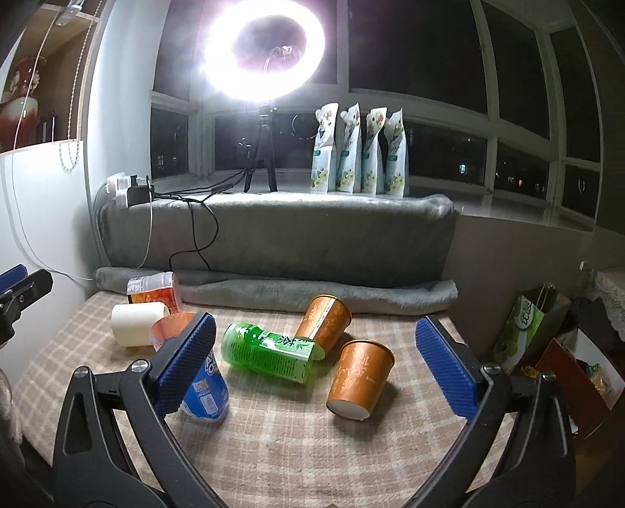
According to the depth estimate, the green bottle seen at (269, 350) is 279mm from the camera.
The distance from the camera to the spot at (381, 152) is 580mm.
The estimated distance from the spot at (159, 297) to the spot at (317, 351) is 283mm.
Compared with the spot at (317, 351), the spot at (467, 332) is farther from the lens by 214mm.
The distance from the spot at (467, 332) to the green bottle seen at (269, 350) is 533mm.
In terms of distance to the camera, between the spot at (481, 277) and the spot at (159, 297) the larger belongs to the spot at (481, 277).
